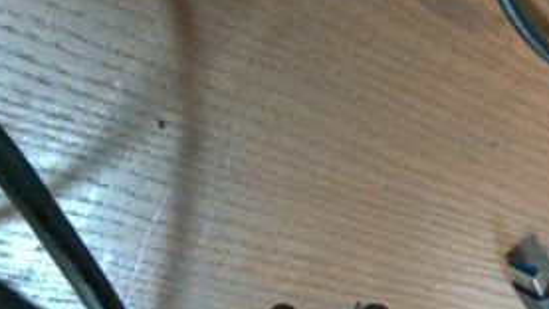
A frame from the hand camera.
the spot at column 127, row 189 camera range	0.165m.
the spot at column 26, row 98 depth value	0.145m.
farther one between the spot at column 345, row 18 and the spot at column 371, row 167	The spot at column 371, row 167.
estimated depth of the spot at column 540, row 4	0.168m.
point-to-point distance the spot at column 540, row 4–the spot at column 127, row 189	0.119m.
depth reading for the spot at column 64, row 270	0.166m.
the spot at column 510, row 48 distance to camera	0.173m.
